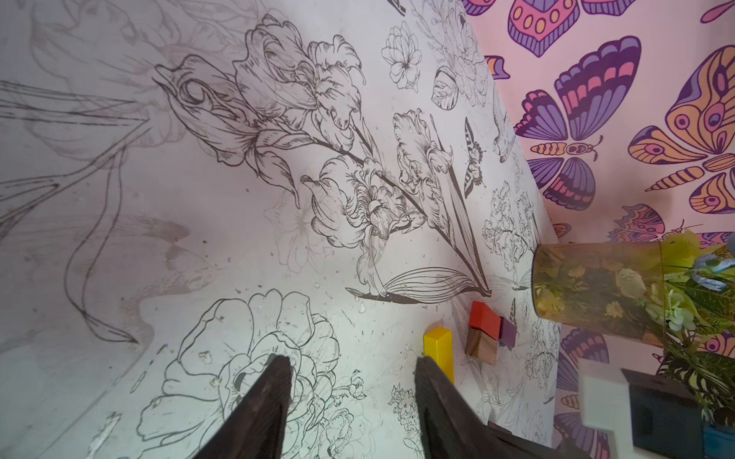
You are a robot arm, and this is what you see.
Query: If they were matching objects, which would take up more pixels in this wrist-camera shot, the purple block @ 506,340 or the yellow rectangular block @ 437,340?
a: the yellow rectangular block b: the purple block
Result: a
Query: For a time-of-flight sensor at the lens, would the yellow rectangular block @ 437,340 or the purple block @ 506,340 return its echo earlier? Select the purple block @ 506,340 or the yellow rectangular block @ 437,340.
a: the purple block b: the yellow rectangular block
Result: b
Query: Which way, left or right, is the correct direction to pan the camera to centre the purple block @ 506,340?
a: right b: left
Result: a
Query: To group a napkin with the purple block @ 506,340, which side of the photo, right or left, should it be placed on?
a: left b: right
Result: b
